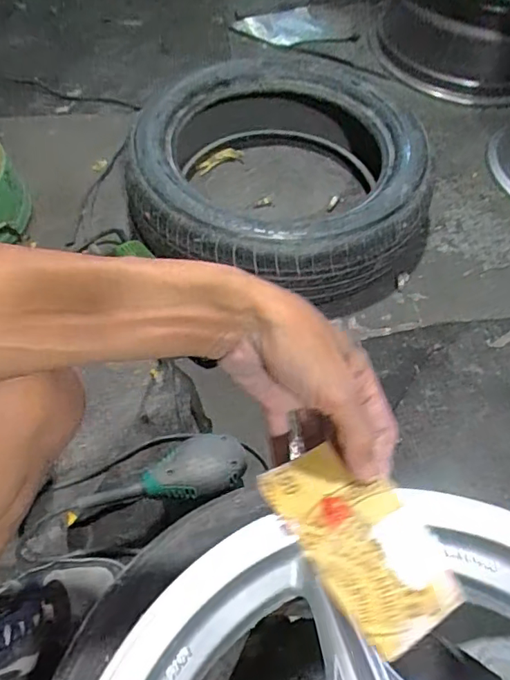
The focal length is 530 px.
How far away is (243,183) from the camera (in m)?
1.046

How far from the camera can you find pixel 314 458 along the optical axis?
0.321 meters

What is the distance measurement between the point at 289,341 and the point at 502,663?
343 mm

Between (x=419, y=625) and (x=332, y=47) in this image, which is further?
(x=332, y=47)

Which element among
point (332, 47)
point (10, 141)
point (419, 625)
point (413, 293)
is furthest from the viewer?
point (332, 47)

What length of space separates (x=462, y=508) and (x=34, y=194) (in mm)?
1048

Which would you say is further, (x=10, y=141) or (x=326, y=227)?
(x=10, y=141)

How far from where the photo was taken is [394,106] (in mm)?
933

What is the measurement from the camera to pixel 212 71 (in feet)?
3.154

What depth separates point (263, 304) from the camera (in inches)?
11.03

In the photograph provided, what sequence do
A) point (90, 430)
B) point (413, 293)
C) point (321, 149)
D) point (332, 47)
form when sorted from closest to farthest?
1. point (90, 430)
2. point (413, 293)
3. point (321, 149)
4. point (332, 47)

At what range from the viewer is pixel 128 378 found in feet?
2.623

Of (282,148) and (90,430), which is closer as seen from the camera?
(90,430)

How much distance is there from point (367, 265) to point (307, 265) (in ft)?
0.325

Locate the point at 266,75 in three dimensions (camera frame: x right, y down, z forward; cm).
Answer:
(2.1, -48.8, 97.2)

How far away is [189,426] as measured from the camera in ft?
2.411

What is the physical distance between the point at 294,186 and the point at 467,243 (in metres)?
0.335

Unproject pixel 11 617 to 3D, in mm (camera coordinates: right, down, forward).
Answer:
(-252, 287, 544)

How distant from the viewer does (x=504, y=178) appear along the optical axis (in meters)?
1.060

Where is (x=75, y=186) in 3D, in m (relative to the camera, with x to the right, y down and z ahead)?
(-0.377, -0.322, 1.107)

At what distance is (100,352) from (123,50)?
5.149 ft

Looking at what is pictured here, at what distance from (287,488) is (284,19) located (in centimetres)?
138.8

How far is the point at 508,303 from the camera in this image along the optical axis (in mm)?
876
